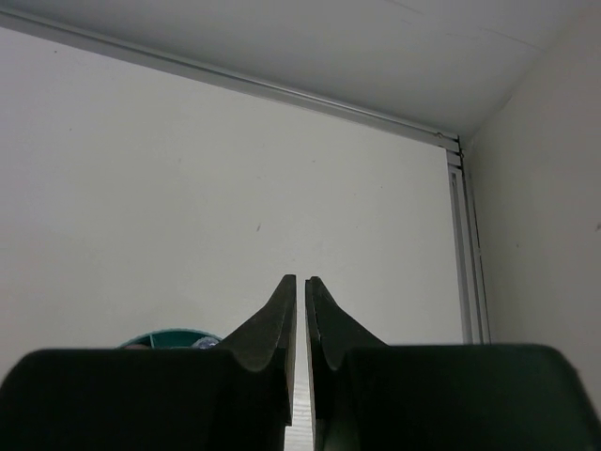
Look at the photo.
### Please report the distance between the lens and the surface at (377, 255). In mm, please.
476 mm

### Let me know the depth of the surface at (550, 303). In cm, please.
41.6 cm

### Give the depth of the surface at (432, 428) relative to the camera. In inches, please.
1.2 in

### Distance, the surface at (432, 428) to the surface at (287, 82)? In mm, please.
625 mm

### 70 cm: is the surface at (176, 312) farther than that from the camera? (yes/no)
no

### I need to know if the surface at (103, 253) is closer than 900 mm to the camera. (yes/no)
yes

